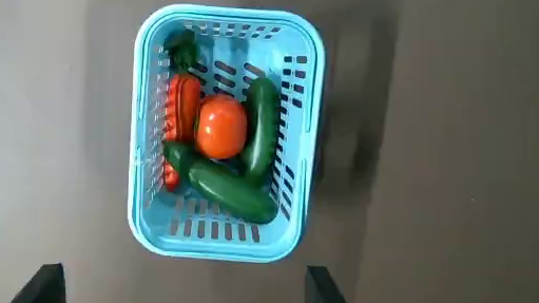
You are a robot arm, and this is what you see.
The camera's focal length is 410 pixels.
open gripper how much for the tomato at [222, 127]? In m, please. 0.064 metres
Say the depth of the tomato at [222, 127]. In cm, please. 51.3 centimetres
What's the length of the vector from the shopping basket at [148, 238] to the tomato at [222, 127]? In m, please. 0.160 metres
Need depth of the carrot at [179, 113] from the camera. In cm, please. 54.8 centimetres
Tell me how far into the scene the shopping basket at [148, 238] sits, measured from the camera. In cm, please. 46.4 centimetres
